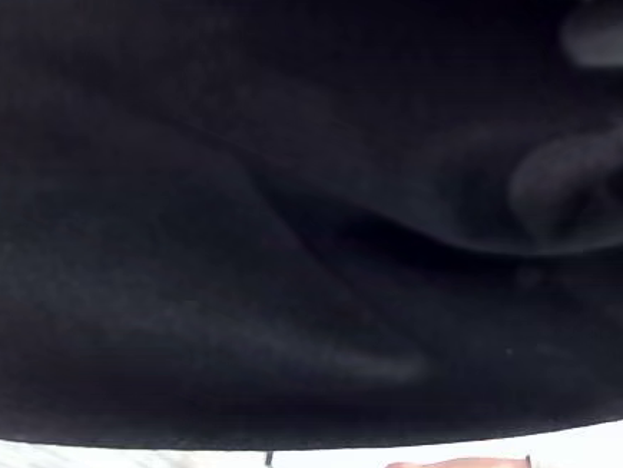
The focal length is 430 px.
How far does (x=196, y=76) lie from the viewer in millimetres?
69

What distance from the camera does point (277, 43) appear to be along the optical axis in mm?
66

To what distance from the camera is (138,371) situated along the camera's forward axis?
7.1 cm

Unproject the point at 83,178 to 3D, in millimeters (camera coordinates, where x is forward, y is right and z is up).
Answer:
(71, -33, 8)

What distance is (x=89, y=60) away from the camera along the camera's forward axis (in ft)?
0.228

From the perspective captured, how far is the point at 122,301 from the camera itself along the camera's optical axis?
0.069 meters

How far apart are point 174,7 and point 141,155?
0.068 ft

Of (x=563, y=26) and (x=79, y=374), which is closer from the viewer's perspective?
(x=563, y=26)

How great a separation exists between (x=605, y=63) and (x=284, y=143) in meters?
0.043

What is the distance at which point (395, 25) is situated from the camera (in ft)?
0.214

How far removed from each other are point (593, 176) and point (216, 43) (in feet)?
0.199

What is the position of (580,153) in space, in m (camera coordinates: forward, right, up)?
(0.067, 0.044, 0.013)

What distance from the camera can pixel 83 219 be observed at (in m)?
0.070

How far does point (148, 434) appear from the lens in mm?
71

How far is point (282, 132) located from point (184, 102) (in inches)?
0.58

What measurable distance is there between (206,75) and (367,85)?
2.3 cm

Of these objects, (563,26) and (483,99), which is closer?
(563,26)

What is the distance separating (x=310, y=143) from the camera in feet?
0.229

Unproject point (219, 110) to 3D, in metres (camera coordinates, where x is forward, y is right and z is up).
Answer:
(0.070, -0.013, 0.018)
